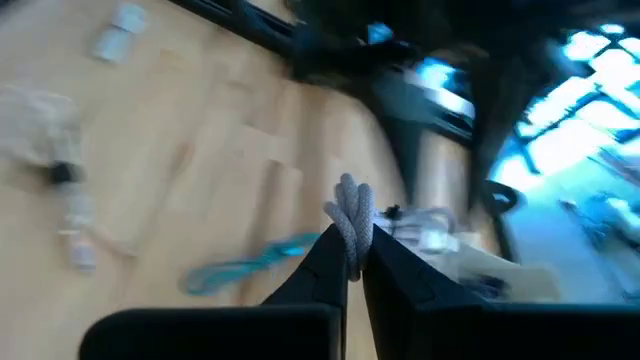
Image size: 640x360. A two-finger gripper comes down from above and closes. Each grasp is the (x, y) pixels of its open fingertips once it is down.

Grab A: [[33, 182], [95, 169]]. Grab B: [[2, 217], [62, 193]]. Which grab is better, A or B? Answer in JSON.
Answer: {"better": "A", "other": "finger_hits_object"}

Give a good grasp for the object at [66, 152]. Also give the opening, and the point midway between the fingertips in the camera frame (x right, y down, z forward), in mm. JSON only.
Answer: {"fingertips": [[33, 185], [96, 165]], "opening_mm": 48, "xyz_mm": [-234, -4, 287]}

